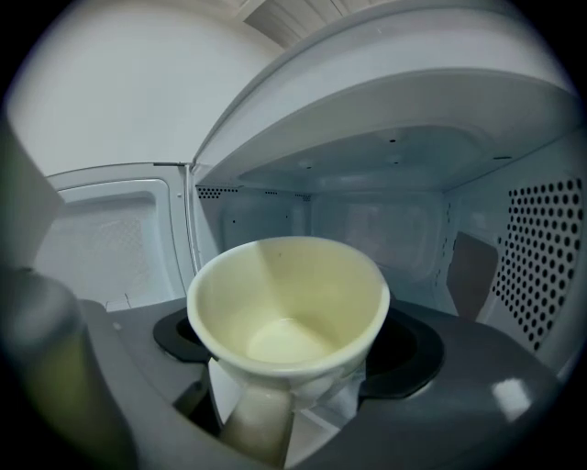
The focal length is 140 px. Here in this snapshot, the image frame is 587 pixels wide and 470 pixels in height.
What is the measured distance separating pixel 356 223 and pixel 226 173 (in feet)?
0.836

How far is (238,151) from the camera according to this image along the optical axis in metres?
0.067

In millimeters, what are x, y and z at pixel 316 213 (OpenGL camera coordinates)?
(55, 46, -328)

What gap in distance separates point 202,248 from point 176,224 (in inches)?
1.74

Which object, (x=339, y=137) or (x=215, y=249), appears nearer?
(x=339, y=137)

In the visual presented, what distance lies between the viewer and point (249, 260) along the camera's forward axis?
0.341 ft

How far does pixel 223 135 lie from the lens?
0.072 m

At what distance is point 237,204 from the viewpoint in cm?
19.6

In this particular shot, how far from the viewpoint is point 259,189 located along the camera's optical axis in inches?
8.79

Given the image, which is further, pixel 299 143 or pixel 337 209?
pixel 337 209

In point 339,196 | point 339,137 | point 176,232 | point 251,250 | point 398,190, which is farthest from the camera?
point 339,196

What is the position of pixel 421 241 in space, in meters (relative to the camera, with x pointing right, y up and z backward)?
(0.229, -0.017, -0.197)

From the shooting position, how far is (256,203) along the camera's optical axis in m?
0.225

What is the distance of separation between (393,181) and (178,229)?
32.0cm

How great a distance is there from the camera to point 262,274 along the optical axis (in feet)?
0.356

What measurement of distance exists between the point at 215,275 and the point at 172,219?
0.112 metres

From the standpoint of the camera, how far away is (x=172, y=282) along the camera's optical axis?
0.142 meters

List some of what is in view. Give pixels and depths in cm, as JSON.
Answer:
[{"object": "cup", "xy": [288, 308], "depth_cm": 11.3}]
